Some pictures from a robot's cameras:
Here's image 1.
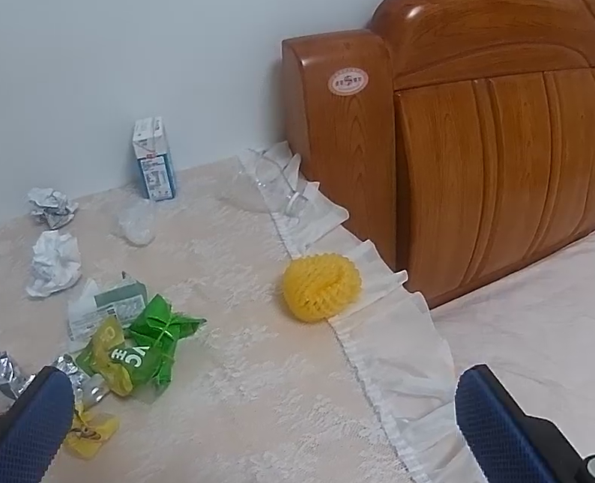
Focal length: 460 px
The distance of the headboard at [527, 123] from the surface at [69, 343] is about 76.9 cm.
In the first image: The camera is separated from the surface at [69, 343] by 44.4 cm.
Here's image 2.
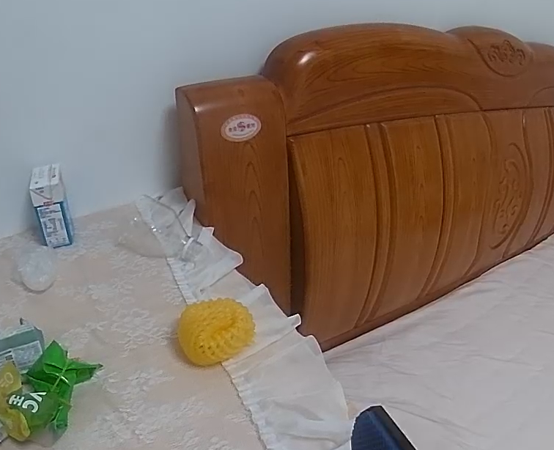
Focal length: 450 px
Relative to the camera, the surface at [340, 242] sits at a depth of 73.0 cm.
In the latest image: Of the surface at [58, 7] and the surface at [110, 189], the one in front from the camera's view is the surface at [58, 7].
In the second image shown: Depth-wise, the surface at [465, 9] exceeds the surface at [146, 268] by 28.5 cm.
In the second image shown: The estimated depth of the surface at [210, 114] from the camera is 58.3 cm.
